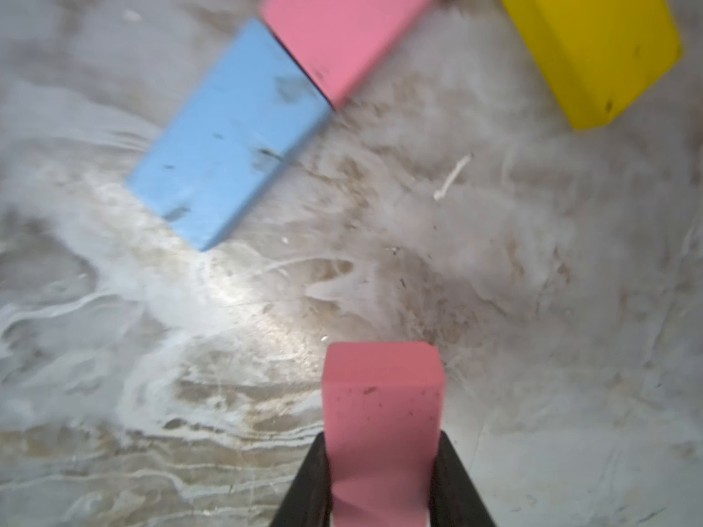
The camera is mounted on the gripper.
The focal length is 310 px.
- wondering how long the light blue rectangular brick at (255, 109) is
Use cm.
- approx. 6.0 cm
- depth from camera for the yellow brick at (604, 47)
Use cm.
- approx. 9.2 cm
